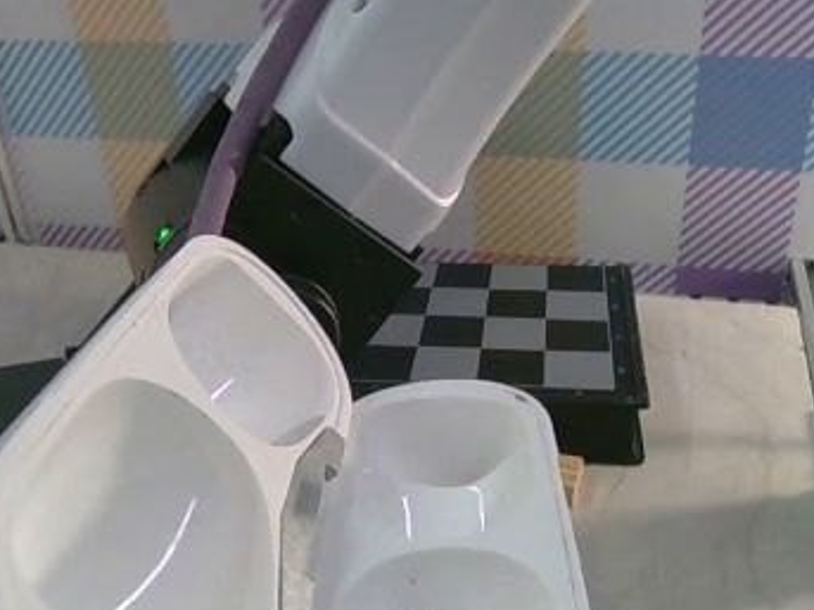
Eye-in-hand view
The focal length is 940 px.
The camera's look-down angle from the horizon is 28°.
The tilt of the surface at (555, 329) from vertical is 89°.
